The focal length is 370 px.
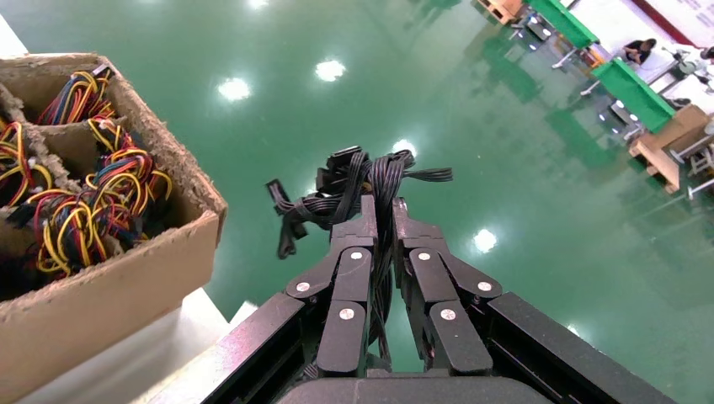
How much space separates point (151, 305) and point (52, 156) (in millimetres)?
194

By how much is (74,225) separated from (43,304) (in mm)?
70

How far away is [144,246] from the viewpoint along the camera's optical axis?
1.164 feet

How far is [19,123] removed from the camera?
36.0cm

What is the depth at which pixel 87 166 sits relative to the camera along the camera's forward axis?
44.2 centimetres

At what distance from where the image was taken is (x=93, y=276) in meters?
0.320

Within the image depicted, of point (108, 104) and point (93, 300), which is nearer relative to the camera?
point (93, 300)

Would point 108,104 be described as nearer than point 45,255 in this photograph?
No

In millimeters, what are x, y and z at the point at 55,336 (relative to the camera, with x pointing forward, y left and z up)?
(345, 288, -123)

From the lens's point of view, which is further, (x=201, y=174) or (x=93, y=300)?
(x=201, y=174)

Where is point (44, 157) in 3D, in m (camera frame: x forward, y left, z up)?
(0.368, 0.319, 0.049)

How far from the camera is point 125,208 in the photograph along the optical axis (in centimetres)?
36.5

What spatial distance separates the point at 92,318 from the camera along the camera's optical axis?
0.365 meters

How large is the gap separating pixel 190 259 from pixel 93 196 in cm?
12.5

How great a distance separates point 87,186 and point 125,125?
13.0 cm

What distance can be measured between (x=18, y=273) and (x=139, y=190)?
5.94 inches

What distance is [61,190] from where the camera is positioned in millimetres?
352

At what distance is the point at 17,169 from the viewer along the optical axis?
1.133 feet

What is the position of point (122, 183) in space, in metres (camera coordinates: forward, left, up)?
(0.358, 0.233, 0.023)

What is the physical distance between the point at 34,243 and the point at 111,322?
11.3cm

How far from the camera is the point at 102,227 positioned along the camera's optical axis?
344 millimetres
